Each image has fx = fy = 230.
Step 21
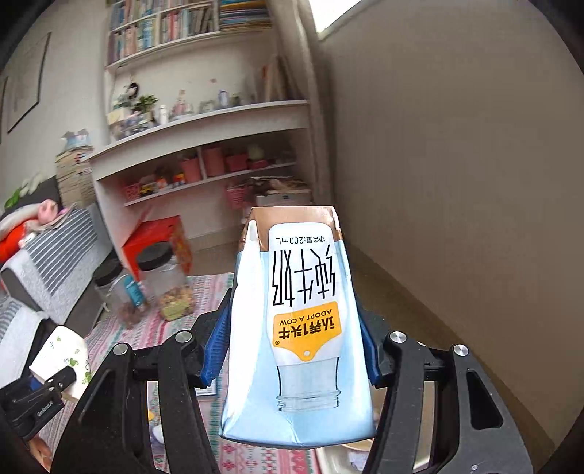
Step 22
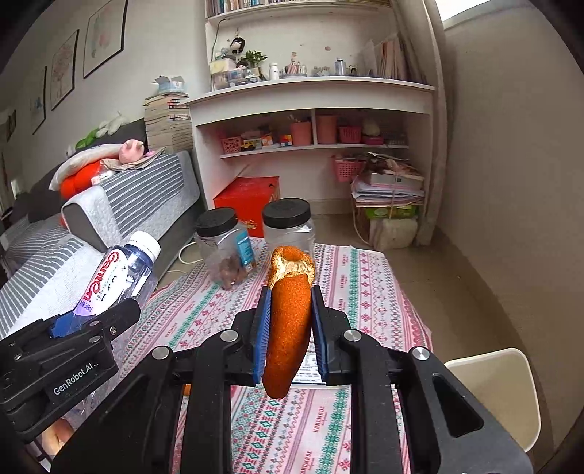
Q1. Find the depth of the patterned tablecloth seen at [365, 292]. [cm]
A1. ~42.6 centimeters

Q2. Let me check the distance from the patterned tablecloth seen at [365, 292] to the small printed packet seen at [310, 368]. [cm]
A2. ~19.9 centimeters

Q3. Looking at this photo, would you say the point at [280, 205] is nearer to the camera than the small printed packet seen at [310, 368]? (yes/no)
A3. no

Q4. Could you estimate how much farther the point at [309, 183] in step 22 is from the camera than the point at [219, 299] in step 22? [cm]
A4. ~83.1 centimeters

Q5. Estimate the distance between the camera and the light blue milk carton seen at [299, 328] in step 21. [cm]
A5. ~8.7 centimeters

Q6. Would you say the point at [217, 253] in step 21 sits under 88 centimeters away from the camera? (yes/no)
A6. no

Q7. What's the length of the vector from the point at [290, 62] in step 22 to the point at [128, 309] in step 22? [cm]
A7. ~130.4 centimeters

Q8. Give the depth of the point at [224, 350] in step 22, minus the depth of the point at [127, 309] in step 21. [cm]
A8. -35.3 centimeters

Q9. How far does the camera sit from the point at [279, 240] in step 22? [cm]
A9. ~42.2 centimeters

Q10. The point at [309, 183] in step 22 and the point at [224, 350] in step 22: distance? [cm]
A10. ~128.4 centimeters

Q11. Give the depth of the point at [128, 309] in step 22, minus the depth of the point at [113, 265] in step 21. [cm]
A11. -28.7 centimeters

